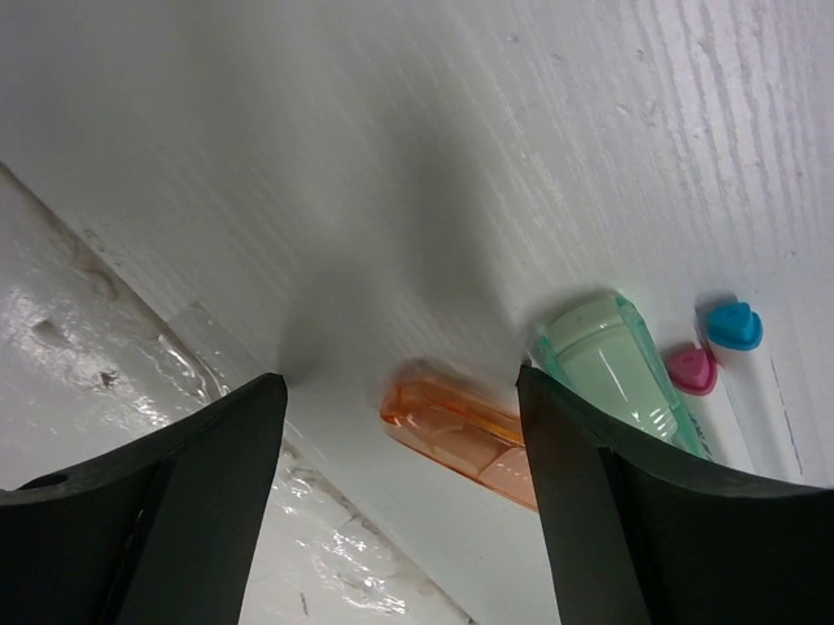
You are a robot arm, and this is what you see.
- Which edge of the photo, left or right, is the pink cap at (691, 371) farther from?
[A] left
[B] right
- A
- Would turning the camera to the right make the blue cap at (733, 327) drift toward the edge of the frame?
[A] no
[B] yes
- A
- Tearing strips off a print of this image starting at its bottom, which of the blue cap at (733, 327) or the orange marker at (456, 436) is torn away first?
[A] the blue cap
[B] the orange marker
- B
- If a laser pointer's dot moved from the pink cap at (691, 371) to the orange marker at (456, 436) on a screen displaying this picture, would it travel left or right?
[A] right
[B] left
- B
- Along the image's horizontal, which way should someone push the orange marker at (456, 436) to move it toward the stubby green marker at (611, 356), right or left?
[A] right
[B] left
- A
